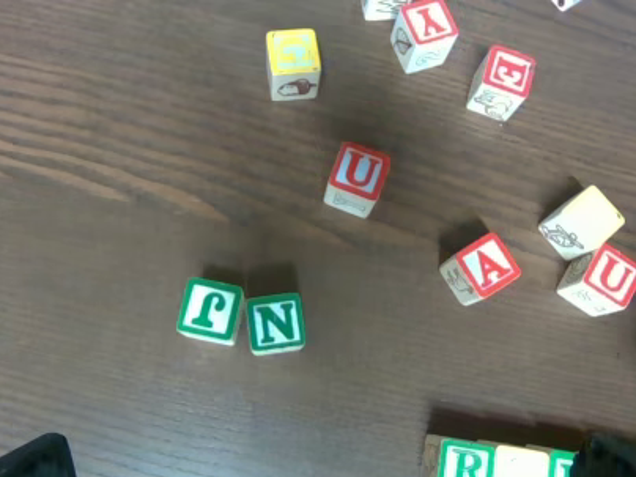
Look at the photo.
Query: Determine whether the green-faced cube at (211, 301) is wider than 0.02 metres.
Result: yes
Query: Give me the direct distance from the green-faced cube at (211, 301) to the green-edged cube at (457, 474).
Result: 15.8 centimetres
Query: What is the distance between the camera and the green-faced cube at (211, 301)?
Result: 27.3 centimetres
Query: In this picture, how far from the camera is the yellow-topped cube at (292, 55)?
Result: 30.6 centimetres
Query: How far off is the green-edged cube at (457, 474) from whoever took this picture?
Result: 26.7 centimetres
